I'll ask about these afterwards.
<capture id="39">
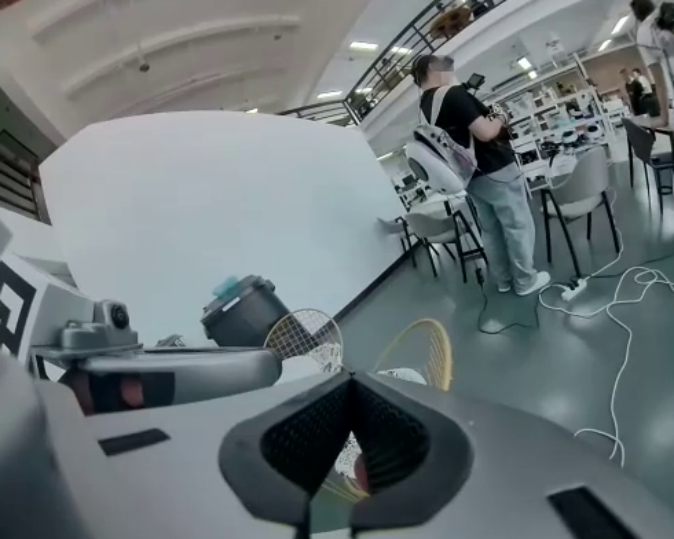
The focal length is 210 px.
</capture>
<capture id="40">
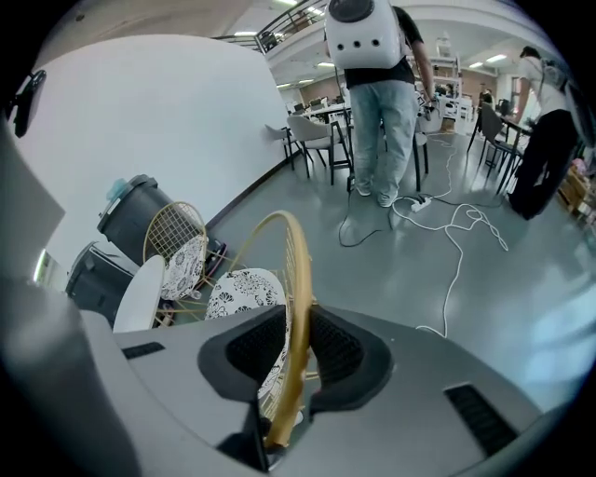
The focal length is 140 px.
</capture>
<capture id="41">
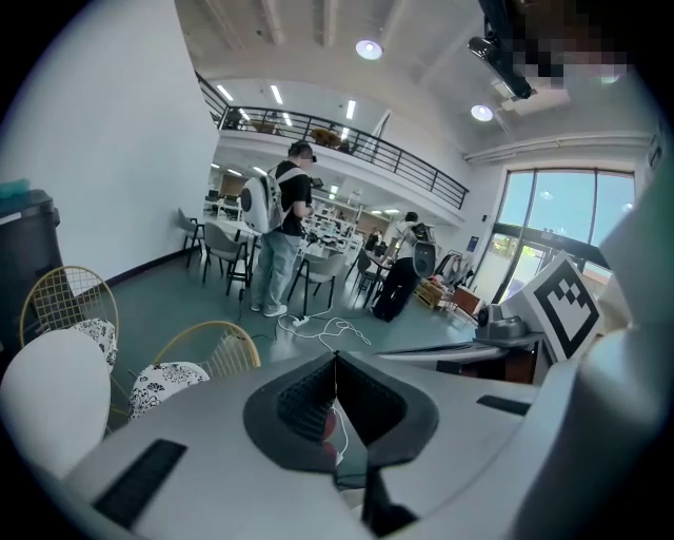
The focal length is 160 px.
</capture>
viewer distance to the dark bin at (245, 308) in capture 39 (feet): 5.1
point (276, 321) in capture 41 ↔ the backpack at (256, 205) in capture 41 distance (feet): 3.6
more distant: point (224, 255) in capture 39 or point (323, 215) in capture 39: point (323, 215) in capture 39
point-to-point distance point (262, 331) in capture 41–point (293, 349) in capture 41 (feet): 1.1
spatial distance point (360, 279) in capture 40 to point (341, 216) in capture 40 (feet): 1.8
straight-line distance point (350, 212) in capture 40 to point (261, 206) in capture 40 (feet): 3.4
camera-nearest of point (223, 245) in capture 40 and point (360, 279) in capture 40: point (360, 279) in capture 40
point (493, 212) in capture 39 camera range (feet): 3.5
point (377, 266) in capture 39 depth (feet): 9.4
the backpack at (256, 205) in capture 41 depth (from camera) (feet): 3.6
